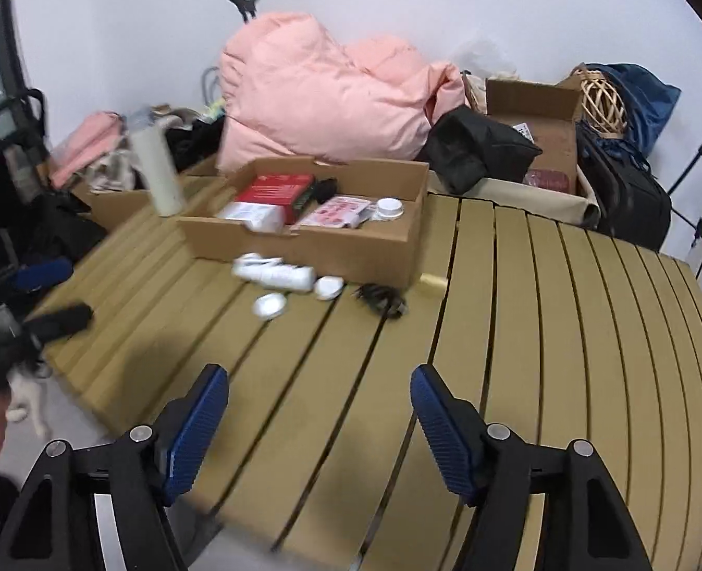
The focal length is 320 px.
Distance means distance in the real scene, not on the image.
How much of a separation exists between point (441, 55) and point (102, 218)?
3.683ft

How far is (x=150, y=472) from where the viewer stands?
59 mm

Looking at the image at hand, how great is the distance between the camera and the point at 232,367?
0.29m

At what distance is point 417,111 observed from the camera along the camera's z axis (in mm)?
486

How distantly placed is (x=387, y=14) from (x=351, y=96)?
0.52m

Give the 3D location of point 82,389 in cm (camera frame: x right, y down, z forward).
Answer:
(-31.3, 12.5, 26.4)

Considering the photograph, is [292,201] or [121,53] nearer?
[292,201]

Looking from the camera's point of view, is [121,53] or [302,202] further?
[121,53]

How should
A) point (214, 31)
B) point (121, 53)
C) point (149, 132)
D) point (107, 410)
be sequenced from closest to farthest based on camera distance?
point (107, 410), point (149, 132), point (214, 31), point (121, 53)

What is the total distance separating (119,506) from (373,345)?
276 mm

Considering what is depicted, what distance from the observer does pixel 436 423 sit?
0.300 feet

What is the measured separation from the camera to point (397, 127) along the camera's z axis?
0.47 meters

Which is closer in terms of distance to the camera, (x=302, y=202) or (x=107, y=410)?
(x=107, y=410)

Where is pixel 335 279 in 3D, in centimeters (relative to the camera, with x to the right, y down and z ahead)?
(-1.7, -0.6, 35.6)

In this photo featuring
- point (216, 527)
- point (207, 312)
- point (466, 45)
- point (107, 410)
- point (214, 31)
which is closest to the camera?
point (216, 527)

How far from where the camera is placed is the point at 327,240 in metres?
0.33

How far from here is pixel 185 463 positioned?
0.07 metres

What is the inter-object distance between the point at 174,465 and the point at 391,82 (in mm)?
832

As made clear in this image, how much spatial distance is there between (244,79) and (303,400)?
561 millimetres

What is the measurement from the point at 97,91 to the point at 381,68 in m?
1.52

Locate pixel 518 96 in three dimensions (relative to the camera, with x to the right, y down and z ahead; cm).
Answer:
(32.6, -35.1, 46.8)

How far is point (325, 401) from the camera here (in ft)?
0.86

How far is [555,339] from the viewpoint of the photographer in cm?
28.7
